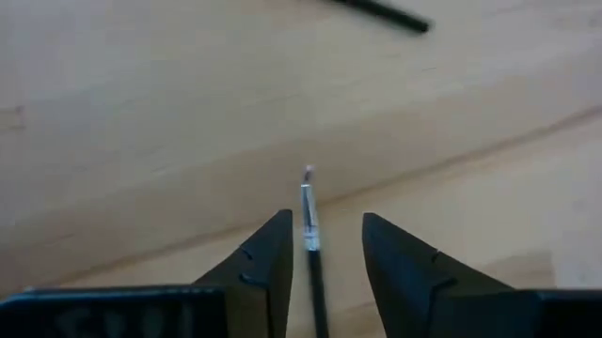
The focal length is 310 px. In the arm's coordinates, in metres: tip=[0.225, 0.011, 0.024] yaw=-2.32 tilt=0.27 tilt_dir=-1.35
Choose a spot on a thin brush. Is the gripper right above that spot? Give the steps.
Thin brush: at (308, 211)
Going straight down, the gripper lands at: (319, 209)
Offset right in the image ≈ -0.005 m
Offset up in the image ≈ -0.001 m
Image right, in the arm's axes = (cos(yaw), sin(yaw)) = (cos(-2.32), sin(-2.32)) = (-0.681, -0.732)
Image up, in the arm's axes = (-sin(yaw), cos(yaw)) = (0.732, -0.681)
Move = offset right × image right + offset up × image up = -0.005 × (-0.681, -0.732) + (-0.001) × (0.732, -0.681) = (0.003, 0.004) m
Goal = tip + move = (0.225, 0.011) + (0.003, 0.004) = (0.228, 0.015) m
Distance to move = √(0.003² + 0.004²) = 0.005 m
Lined up (within 0.02 m)? 0.005 < 0.02, so yes
